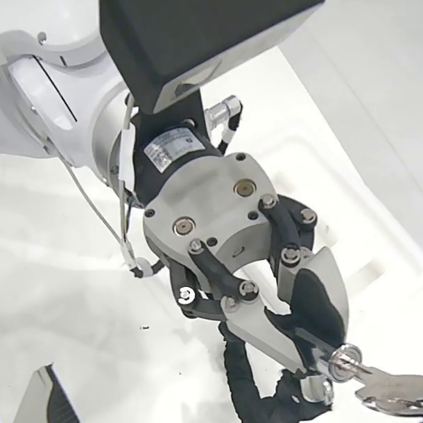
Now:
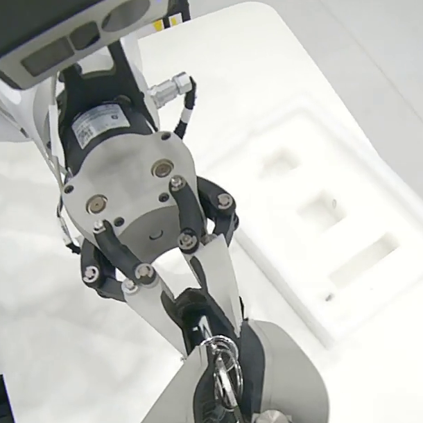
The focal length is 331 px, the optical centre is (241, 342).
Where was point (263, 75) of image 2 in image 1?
[260, 100]
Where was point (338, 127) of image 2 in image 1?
[331, 158]
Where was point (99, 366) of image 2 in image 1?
[95, 379]
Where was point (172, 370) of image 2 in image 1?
[170, 384]
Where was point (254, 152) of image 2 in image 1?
hidden
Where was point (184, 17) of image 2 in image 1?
hidden
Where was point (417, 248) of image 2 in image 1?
[400, 275]
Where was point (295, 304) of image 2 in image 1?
hidden
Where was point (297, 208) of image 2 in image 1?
hidden
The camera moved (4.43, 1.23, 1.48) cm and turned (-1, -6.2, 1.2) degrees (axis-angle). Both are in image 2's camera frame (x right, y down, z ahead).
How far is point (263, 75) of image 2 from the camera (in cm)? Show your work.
Match in image 1: (260, 100)
Lens distortion: too large to triangulate
Estimated depth ~ 50.0 cm
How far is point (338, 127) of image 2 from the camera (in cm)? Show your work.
Match in image 1: (331, 158)
Lens distortion: too large to triangulate
Estimated depth ~ 44.1 cm
